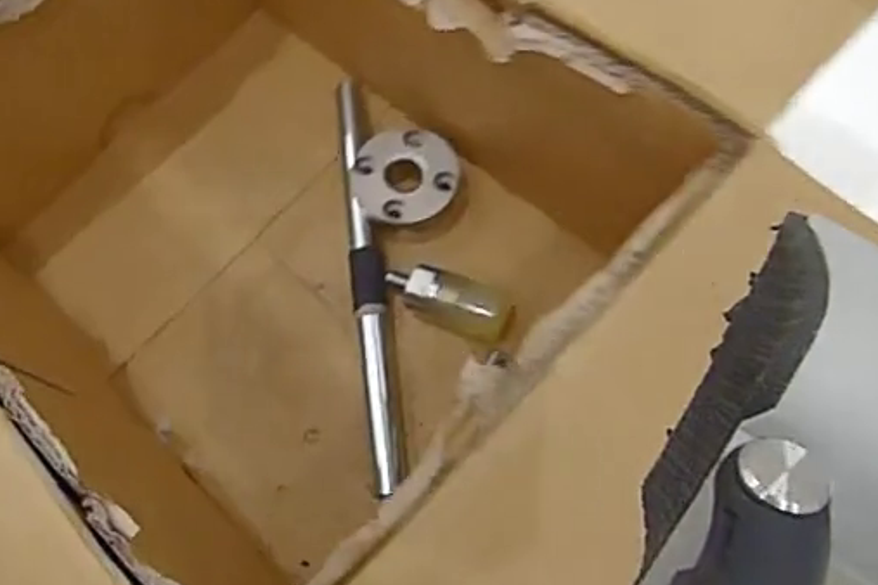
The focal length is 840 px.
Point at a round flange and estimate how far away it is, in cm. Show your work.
Pixel: (406, 179)
Edge pixels: (353, 184), (459, 169)
Size in the image = √((459 − 353)² + (184 − 169)²) = 107 px
Real size ≈ 5.6 cm
Depth = focal length × real size ÷ size in the image = 840 × 5.6 ÷ 107 = 44.0 cm
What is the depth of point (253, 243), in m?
0.466
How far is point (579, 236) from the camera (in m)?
0.414
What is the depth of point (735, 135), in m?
0.266
